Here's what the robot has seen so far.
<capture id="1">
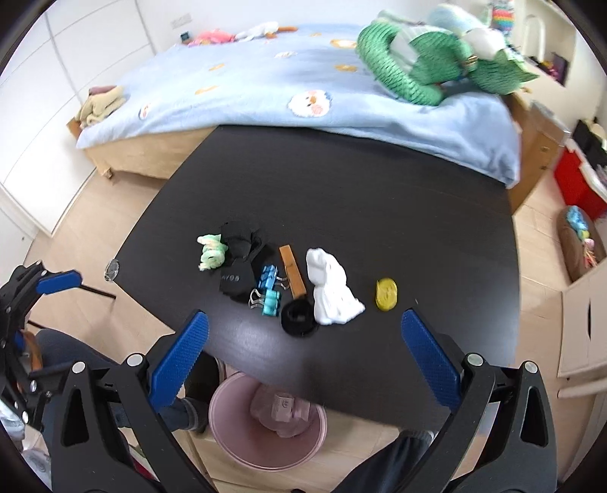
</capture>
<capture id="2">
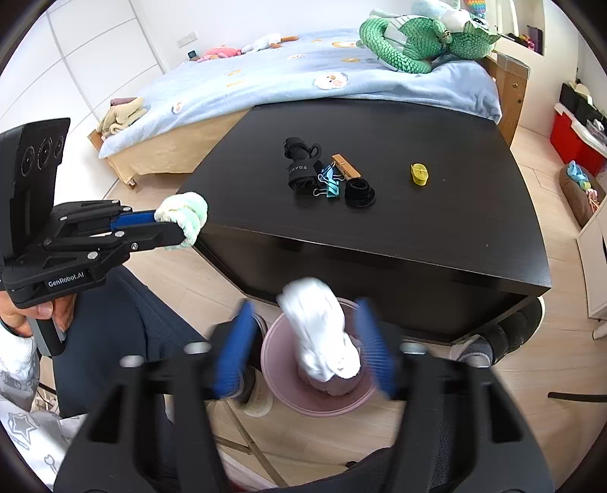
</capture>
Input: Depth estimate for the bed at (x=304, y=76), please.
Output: 48 centimetres from the camera.
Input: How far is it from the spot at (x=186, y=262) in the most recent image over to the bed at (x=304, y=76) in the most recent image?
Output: Straight line: 74 centimetres.
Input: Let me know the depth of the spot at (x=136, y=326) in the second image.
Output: I'd estimate 21 centimetres.
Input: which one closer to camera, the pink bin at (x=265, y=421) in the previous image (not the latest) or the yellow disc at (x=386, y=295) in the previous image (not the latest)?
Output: The yellow disc is closer to the camera.
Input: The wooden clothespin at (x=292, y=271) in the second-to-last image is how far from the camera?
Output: Somewhere near 24 centimetres.
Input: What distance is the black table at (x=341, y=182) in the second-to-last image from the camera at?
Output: 32 centimetres or so.
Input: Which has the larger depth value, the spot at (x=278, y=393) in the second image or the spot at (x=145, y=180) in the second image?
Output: The spot at (x=145, y=180) in the second image is more distant.
